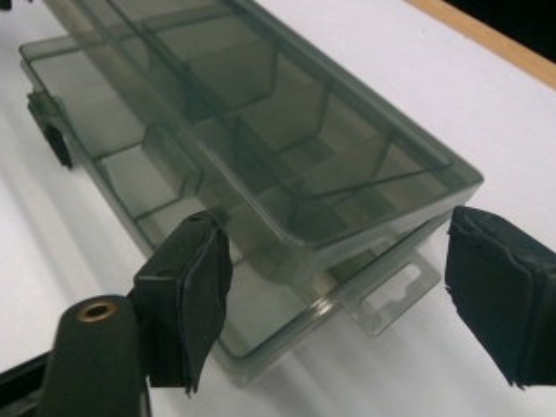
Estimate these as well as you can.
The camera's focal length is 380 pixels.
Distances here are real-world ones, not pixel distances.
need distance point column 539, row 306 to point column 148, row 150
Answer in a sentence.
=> The real-world distance between point column 539, row 306 and point column 148, row 150 is approximately 7.7 inches.
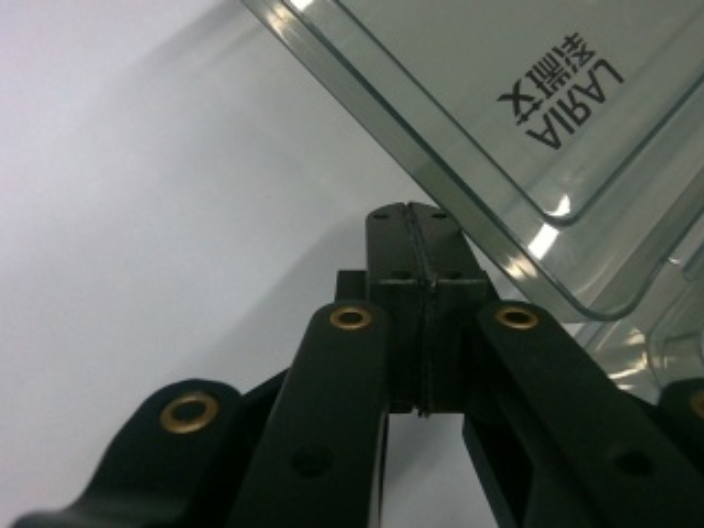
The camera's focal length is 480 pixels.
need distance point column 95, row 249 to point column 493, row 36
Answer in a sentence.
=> The real-world distance between point column 95, row 249 and point column 493, row 36 is approximately 4.6 inches.
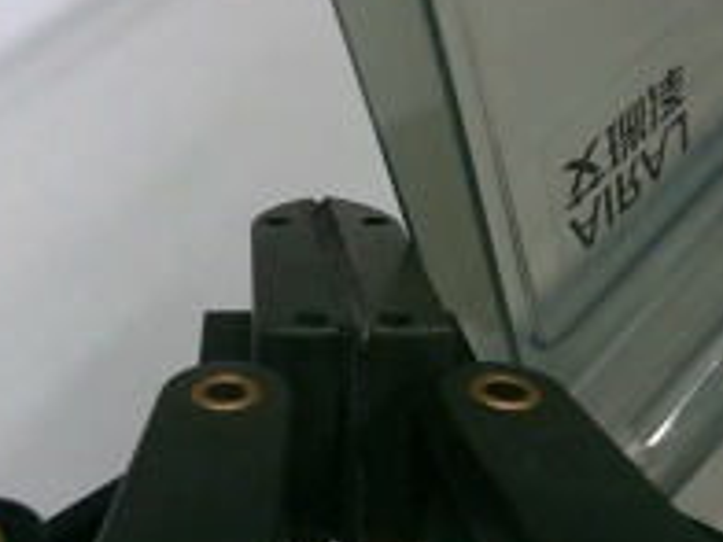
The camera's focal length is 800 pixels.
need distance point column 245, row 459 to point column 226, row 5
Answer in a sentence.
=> The real-world distance between point column 245, row 459 and point column 226, row 5 is approximately 5.8 inches.
